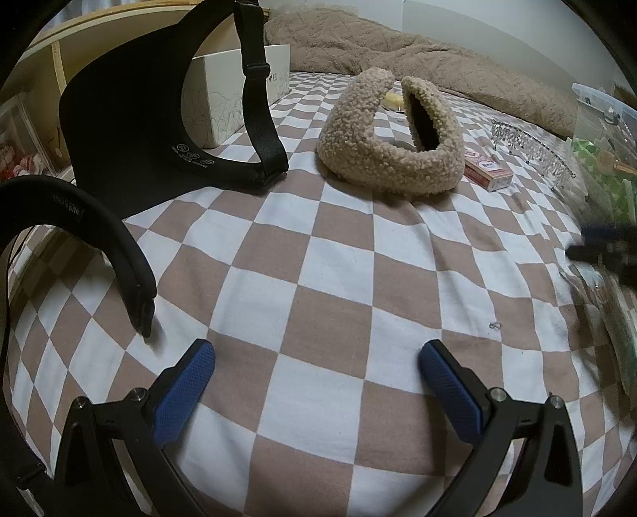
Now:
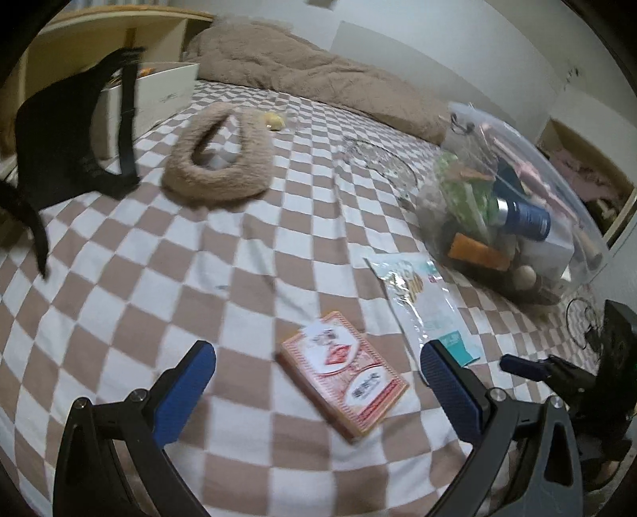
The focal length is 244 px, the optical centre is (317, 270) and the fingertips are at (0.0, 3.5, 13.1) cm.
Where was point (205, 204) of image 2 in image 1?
[406, 198]
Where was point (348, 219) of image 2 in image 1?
[539, 218]
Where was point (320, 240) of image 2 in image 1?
[538, 241]
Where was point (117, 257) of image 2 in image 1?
[307, 292]
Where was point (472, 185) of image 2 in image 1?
[630, 181]
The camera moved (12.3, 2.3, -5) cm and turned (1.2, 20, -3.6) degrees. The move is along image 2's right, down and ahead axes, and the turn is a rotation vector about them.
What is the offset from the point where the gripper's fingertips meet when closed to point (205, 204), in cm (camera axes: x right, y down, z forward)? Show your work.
In image 1: (406, 198)
Lens distortion: too large to triangulate
Depth by eye ≈ 22.7 cm
Right of the camera ≈ -11.6 cm
Down from the camera ≈ -6.9 cm
From the fingertips = (right, down, depth) - fingertips = (-11.6, -6.9, 22.7) - (0.0, 3.5, 13.1) = (-11.6, -10.4, 9.6) cm
Is that point where the fingertips would close? no
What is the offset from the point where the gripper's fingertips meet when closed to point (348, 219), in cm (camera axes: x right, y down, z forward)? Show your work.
In image 1: (539, 218)
Lens distortion: too large to triangulate
Depth by eye ≈ 29.0 cm
Right of the camera ≈ 3.8 cm
Down from the camera ≈ -6.2 cm
From the fingertips = (right, down, depth) - fingertips = (3.8, -6.2, 29.0) - (0.0, 3.5, 13.1) = (3.8, -9.7, 15.9) cm
Is that point where the fingertips would close? no
